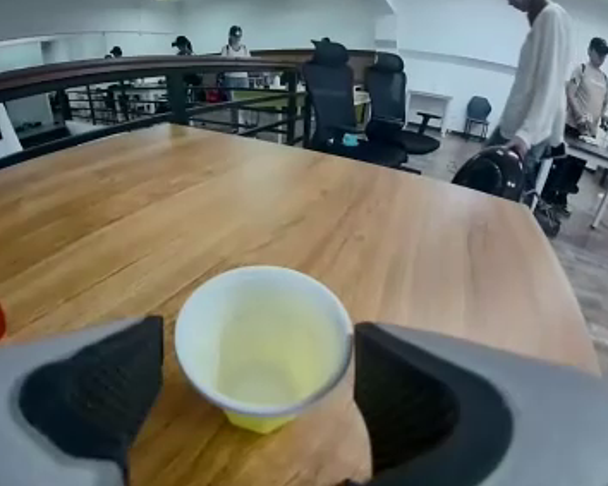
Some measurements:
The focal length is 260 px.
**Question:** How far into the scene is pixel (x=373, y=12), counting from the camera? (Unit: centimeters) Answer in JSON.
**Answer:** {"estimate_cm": 374.1}

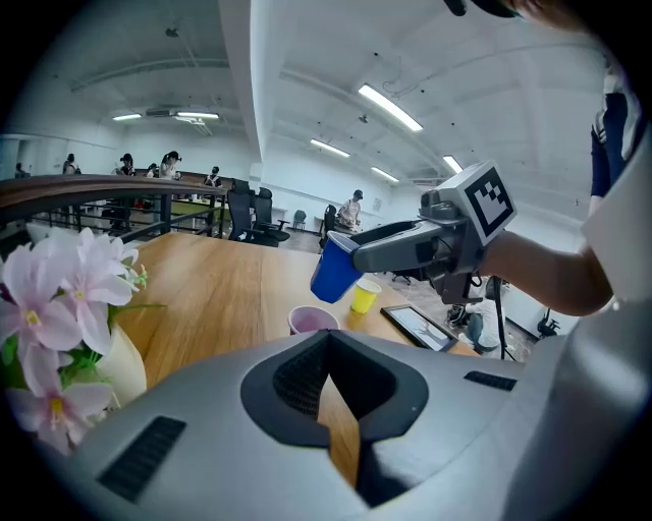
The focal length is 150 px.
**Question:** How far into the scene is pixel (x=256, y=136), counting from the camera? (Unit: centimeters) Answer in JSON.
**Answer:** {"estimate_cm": 241.7}

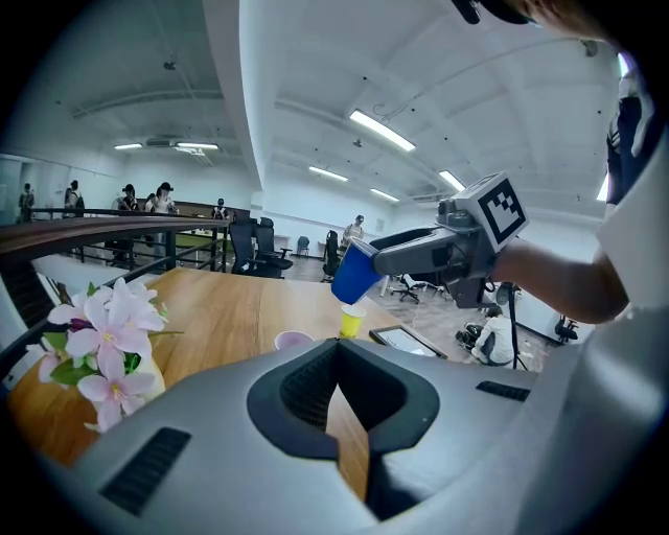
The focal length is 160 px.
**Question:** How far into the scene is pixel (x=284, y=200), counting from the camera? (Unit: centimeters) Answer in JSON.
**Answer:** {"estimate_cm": 518.7}

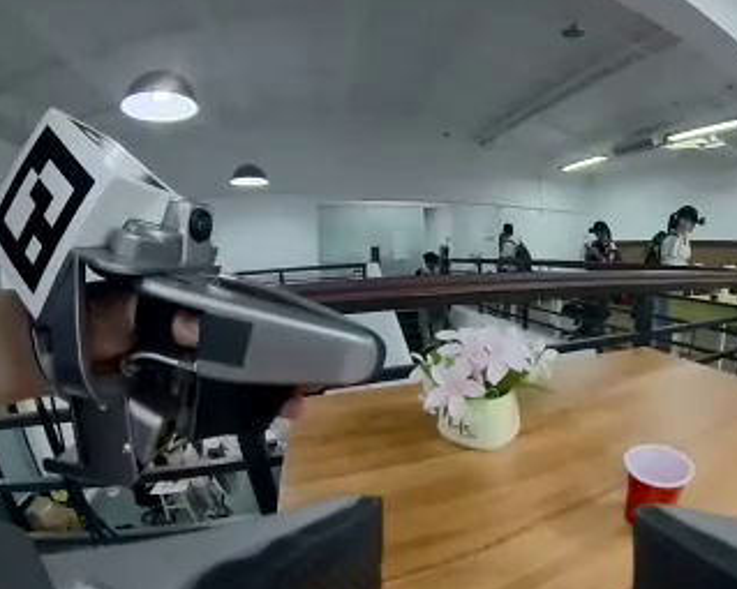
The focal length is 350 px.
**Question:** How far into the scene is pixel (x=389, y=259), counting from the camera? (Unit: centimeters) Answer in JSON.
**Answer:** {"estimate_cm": 624.3}

